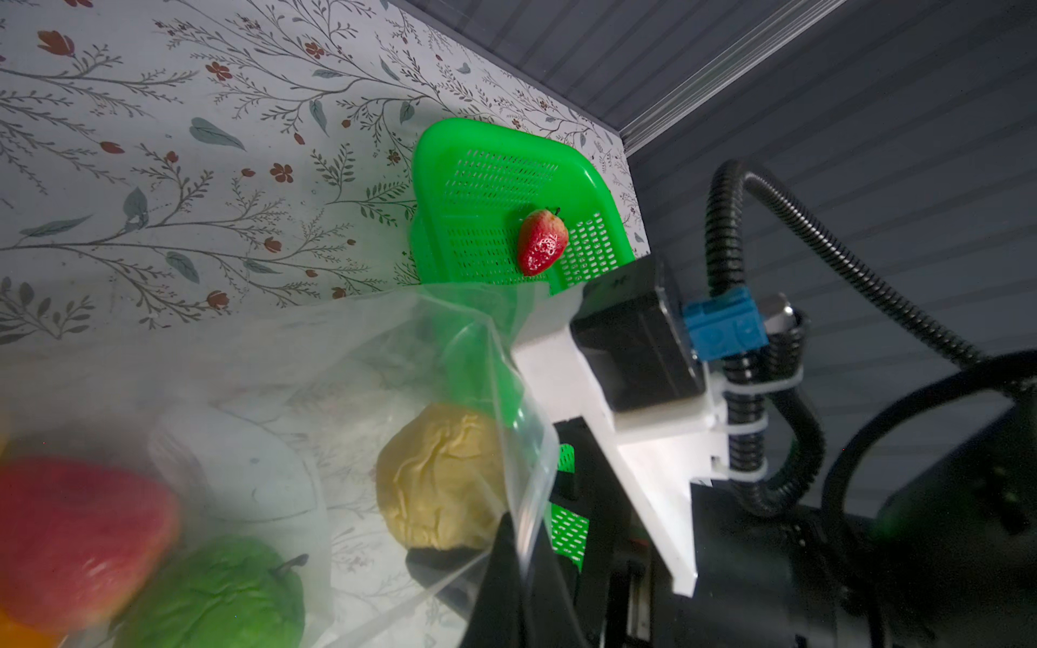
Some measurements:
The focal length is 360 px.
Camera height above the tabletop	30.3 centimetres
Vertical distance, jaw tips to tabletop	22.2 centimetres
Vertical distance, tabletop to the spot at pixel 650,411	25.2 centimetres
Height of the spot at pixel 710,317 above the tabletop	26.9 centimetres
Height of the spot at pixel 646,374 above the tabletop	25.6 centimetres
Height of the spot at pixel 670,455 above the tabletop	24.2 centimetres
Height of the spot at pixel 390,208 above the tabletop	0.0 centimetres
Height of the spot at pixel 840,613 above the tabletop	26.6 centimetres
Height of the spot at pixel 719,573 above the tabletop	24.0 centimetres
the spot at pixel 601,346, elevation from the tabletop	25.1 centimetres
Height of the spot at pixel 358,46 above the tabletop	0.0 centimetres
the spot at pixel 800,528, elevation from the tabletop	25.9 centimetres
